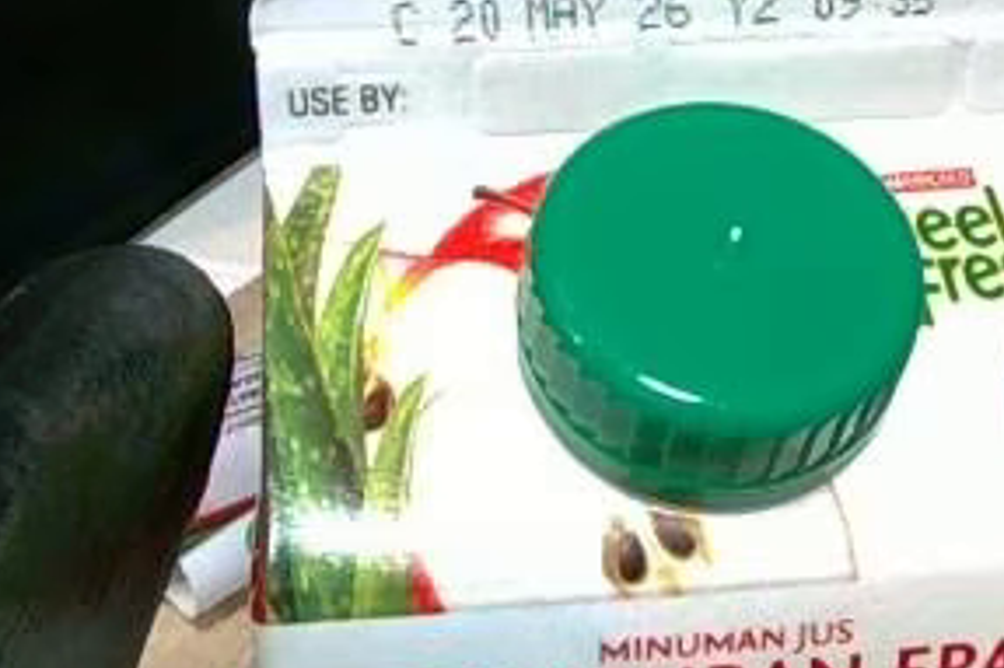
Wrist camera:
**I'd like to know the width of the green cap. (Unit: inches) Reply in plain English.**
For the green cap, the width is 1.0 in.

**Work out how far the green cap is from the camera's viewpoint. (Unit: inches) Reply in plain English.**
The camera is separated from the green cap by 3.6 in.

